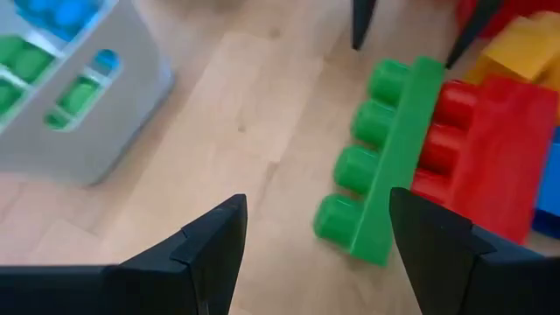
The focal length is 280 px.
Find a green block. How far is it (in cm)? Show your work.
Position in the image: (394, 116)
Endpoints: (347, 250), (408, 68)
Size in the image = √((408 - 347)² + (250 - 68)²) = 192 px
True size ≈ 11.9 cm
Distance = focal length × true size / size in the image = 280 × 11.9 / 192 = 17.4 cm
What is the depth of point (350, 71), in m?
0.218
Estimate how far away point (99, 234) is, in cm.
20.2
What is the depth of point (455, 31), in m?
0.217
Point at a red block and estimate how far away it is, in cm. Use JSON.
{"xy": [488, 138], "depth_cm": 15.2}
